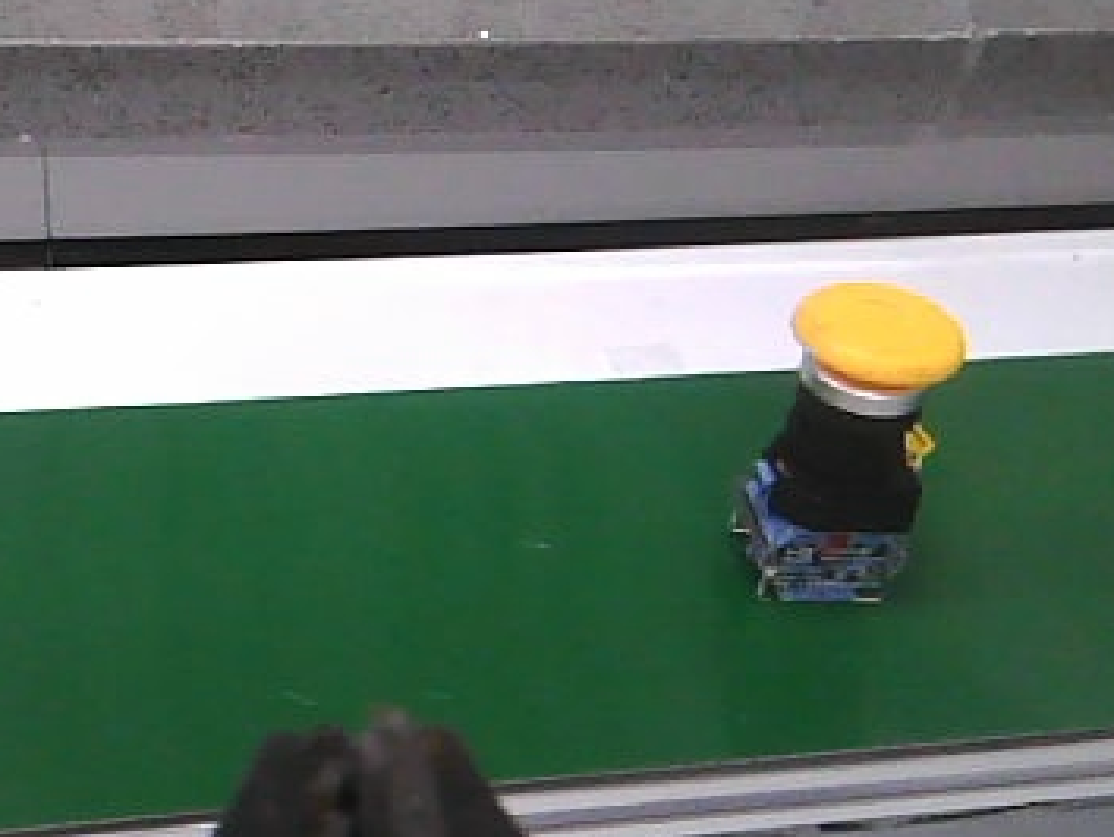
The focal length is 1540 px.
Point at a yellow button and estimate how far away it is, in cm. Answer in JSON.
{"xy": [879, 335], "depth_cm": 36.0}
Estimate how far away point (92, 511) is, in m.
0.398
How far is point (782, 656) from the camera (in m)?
0.368
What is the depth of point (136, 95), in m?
0.579
